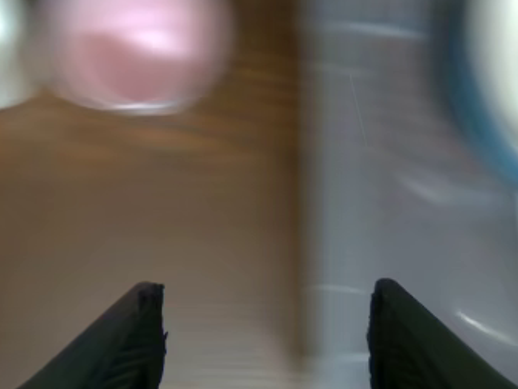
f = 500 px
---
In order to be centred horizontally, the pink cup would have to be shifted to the right.
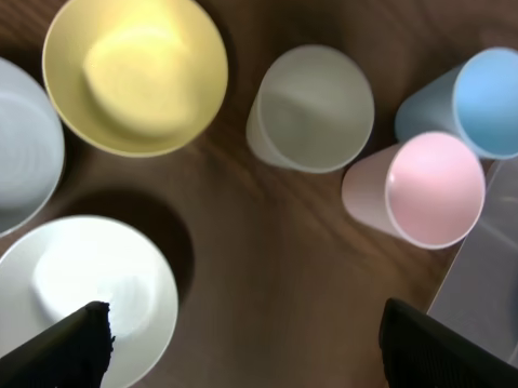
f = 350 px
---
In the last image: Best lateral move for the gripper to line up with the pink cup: right.
